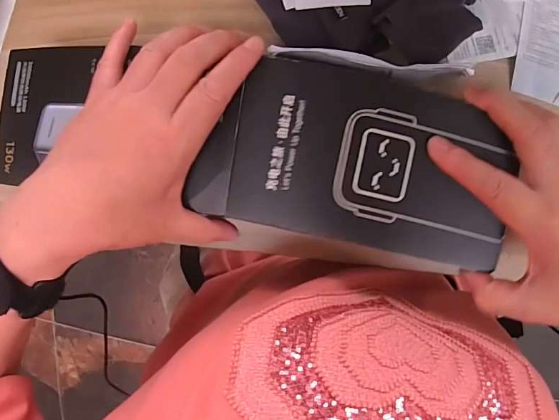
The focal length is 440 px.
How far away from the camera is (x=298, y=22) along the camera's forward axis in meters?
0.280

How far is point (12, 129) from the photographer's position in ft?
0.888

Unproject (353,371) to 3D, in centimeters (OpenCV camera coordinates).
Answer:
(3.6, 7.7, 20.0)

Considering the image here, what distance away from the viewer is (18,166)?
274mm

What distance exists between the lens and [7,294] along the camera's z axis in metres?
0.205

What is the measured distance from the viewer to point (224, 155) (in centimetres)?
25.6

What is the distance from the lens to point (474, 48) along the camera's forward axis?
28.4 cm

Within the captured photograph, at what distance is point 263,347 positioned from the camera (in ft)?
0.676

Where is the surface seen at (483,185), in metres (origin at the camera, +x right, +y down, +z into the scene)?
(0.109, -0.015, 0.218)

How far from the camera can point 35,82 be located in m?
0.266

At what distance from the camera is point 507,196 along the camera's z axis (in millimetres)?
211

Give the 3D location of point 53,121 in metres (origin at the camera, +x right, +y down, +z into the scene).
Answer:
(-0.151, -0.063, 0.265)
